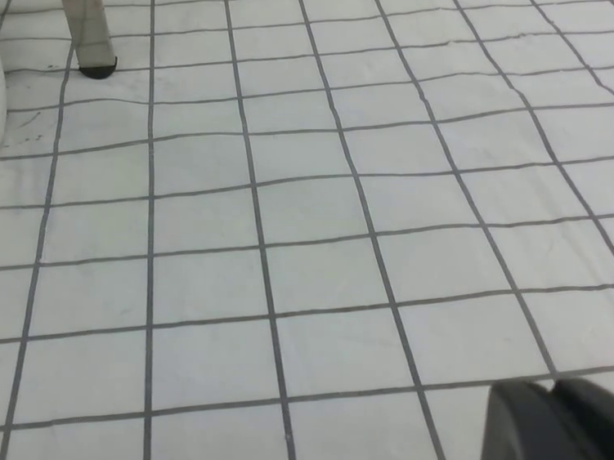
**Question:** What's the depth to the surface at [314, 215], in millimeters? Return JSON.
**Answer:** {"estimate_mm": 333}

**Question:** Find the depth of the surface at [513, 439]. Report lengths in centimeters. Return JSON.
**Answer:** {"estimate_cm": 9.5}

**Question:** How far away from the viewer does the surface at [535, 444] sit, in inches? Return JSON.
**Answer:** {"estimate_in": 3.7}

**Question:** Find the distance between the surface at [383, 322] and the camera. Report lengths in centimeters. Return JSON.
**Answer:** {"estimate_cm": 28.8}

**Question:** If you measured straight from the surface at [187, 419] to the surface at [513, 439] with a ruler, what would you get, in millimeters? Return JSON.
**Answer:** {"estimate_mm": 176}

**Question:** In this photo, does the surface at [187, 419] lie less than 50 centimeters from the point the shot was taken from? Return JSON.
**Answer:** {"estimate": true}

